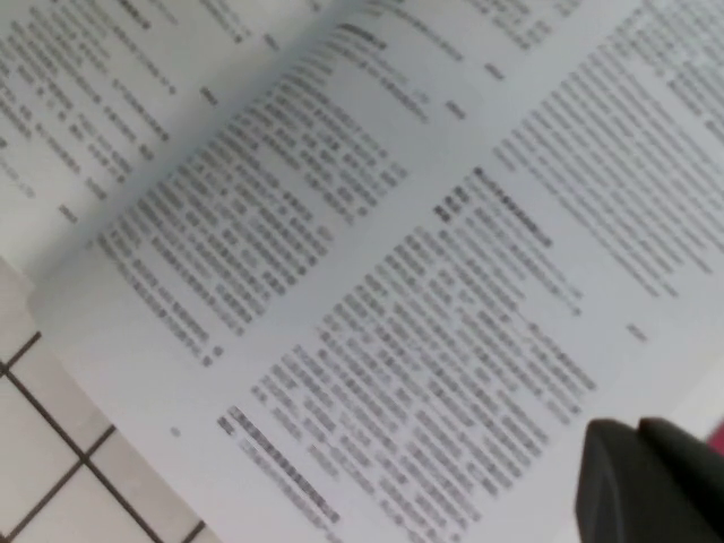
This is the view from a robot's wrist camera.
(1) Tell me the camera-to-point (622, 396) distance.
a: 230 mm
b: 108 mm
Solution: a: 230 mm
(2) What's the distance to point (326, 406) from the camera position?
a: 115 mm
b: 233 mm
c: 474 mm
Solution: b: 233 mm
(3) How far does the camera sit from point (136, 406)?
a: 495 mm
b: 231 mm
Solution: b: 231 mm
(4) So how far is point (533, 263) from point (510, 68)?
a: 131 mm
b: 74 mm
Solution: b: 74 mm
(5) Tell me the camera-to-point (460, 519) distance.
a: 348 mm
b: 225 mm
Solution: b: 225 mm
